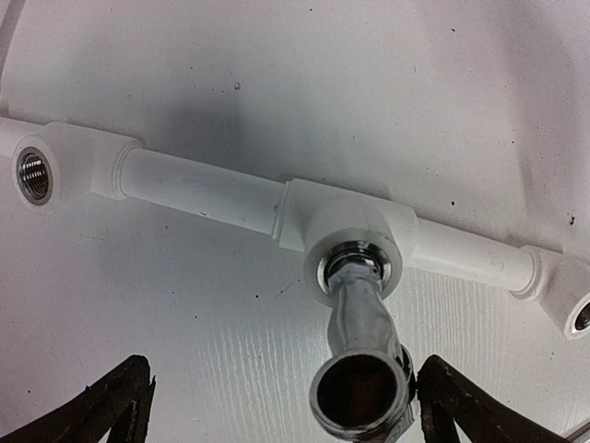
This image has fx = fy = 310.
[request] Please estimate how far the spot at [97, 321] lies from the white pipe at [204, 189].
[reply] 11.8 cm
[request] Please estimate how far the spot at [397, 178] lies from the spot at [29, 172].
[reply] 19.2 cm
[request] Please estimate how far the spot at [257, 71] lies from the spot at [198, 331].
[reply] 15.5 cm
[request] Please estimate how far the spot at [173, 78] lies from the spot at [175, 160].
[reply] 6.3 cm
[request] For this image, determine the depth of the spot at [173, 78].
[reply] 17.0 cm
